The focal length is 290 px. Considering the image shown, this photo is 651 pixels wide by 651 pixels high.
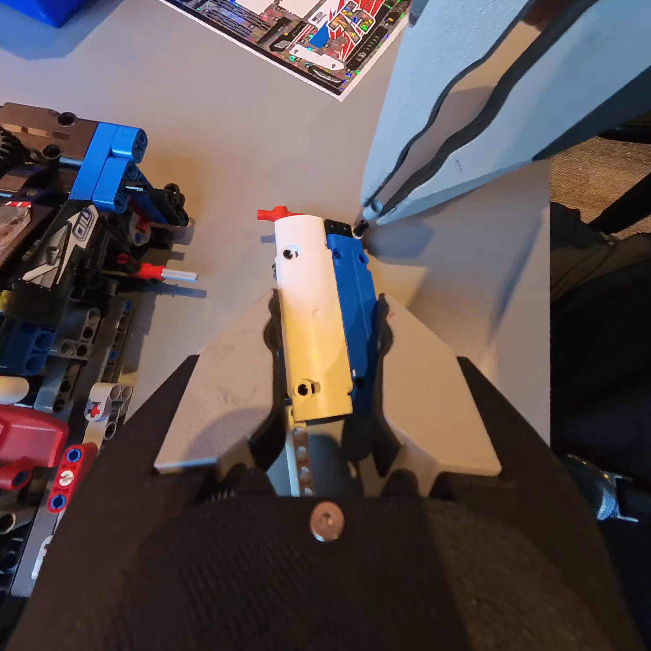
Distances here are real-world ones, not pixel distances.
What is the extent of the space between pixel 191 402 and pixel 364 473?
3.71 inches

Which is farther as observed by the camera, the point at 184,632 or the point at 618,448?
the point at 618,448

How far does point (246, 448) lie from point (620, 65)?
0.146 m

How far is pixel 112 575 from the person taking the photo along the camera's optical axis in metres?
0.045

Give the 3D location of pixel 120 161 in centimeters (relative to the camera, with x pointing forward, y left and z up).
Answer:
(11.4, 8.1, 6.5)

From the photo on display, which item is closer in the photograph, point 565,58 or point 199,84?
point 565,58

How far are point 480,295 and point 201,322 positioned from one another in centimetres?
15.3

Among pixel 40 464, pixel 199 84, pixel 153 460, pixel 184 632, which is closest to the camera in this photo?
pixel 184 632

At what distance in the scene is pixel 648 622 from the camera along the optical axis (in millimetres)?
123

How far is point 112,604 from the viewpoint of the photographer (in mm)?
42

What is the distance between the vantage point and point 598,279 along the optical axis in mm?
214

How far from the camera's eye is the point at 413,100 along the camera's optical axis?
10.2 centimetres

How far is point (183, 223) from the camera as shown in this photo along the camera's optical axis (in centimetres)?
14.6

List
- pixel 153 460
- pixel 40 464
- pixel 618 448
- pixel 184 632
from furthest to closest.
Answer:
pixel 618 448 > pixel 40 464 > pixel 153 460 > pixel 184 632

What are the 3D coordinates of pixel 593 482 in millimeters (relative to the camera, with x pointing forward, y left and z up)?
(138, -131, -77)

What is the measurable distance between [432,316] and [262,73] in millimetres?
194

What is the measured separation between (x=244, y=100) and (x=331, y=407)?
19.8cm

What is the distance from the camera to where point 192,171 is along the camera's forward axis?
16.9 cm

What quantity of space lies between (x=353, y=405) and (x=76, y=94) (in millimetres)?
247

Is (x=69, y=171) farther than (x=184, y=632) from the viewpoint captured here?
Yes

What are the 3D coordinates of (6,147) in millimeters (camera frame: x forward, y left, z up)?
(105, 115, 64)

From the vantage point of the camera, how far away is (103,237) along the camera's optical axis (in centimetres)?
11.0

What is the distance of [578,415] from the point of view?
155mm
